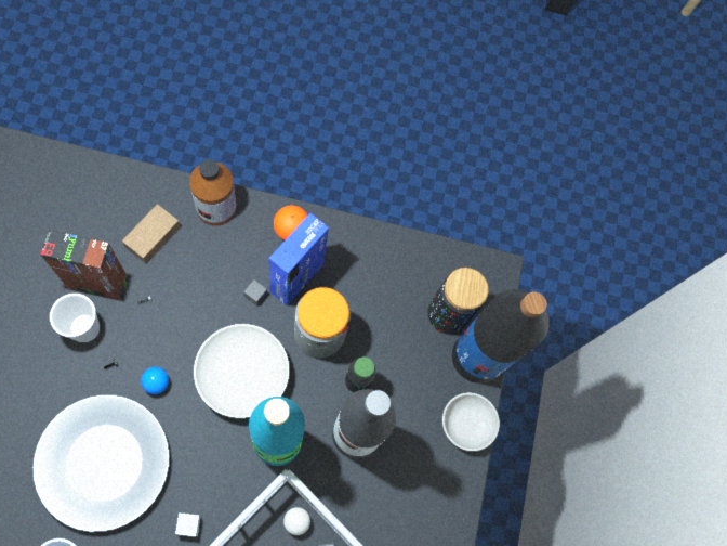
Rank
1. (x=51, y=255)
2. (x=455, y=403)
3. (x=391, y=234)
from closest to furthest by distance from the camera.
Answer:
1. (x=51, y=255)
2. (x=455, y=403)
3. (x=391, y=234)

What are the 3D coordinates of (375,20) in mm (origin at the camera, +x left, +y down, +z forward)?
(-37, -757, 2366)

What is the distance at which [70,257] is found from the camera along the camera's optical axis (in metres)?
1.130

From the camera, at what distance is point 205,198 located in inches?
49.02

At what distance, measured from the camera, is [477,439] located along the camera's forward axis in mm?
1267

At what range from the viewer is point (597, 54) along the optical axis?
2.402 meters

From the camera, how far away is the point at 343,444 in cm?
116.0

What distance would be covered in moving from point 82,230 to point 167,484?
45.0 centimetres

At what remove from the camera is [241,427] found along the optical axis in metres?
1.242

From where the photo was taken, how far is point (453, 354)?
4.265ft

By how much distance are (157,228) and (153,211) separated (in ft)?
0.100

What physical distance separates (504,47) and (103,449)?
1718 mm

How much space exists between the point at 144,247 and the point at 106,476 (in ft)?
1.201

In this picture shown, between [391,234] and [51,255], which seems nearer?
[51,255]

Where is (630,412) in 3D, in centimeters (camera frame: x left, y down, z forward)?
(-48.3, 25.2, 144.9)

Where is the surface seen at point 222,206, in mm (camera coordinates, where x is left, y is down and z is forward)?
(230, -109, 1278)

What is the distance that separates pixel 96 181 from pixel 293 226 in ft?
1.180

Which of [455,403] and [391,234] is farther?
[391,234]

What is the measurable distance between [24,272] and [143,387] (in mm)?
291

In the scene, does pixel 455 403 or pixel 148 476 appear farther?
pixel 455 403

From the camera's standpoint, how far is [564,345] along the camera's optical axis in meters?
2.093

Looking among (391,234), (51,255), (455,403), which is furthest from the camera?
(391,234)

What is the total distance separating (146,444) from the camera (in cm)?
121.0
